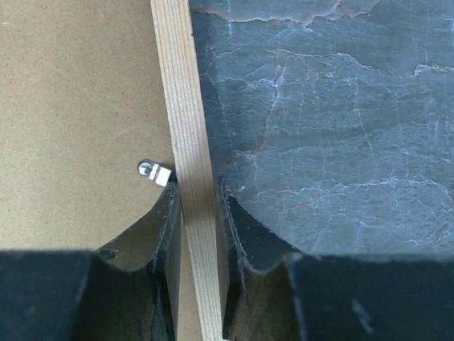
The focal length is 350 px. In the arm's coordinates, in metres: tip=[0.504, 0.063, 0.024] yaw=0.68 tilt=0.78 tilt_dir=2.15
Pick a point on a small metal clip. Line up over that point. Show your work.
Small metal clip: at (149, 168)
Where the gripper would land: (199, 188)
Error right in the image ≈ -0.022 m
Error up in the image ≈ 0.008 m
Image right, in the arm's axes = (cos(yaw), sin(yaw)) = (cos(0.68), sin(0.68)) = (0.778, 0.629)
Image up, in the arm's axes = (-sin(yaw), cos(yaw)) = (-0.629, 0.778)
Move = error right × image right + error up × image up = -0.022 × (0.778, 0.629) + 0.008 × (-0.629, 0.778) = (-0.022, -0.008) m
Goal = tip + move = (0.504, 0.063) + (-0.022, -0.008) = (0.482, 0.055) m
Distance to move = √((-0.022)² + (-0.008)²) = 0.023 m
Lined up before the move (within 0.02 m)? 0.023 ≥ 0.02, so no
